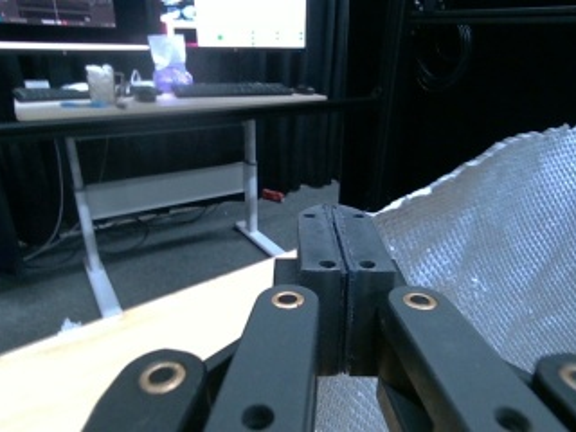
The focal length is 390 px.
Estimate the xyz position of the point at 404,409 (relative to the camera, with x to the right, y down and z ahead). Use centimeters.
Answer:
(1.9, 3.1, 6.3)

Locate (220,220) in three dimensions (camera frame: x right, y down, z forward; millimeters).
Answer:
(-368, 24, 2142)

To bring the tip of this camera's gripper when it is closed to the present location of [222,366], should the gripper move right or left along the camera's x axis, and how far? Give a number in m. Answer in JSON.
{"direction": "left", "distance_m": 0.022}

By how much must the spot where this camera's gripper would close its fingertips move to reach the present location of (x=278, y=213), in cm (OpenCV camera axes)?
(-6.7, -2.3, 215.1)

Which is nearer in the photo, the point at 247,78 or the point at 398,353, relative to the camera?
the point at 398,353

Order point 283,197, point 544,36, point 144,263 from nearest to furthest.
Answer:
point 544,36, point 144,263, point 283,197

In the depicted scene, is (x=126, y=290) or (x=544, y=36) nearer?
(x=544, y=36)

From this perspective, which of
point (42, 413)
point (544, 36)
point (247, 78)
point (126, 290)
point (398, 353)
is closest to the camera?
point (398, 353)

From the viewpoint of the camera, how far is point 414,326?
0.206ft

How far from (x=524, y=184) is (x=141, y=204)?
5.407 feet

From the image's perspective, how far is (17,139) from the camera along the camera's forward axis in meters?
0.862

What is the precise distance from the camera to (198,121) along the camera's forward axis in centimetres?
110.4

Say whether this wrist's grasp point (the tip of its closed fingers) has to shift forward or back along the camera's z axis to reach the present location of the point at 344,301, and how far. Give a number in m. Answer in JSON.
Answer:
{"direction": "back", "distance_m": 0.031}

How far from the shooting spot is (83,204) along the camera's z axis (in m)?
1.490

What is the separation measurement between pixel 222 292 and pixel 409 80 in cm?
122.4

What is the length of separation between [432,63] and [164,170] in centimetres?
136.7

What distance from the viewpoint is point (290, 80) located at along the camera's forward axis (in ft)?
7.530

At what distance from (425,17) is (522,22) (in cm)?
32.8

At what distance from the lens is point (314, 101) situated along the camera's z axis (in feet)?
4.153

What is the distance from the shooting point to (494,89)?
4.178 feet

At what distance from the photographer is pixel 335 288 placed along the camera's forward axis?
8.1cm

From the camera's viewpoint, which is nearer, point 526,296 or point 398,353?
point 398,353

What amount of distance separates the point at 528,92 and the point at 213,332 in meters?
1.225

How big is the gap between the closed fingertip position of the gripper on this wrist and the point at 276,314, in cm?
4.9

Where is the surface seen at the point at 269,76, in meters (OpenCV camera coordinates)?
(-0.106, -0.789, 2.209)

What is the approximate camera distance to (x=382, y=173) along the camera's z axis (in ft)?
4.987

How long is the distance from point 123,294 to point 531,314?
156.3 cm
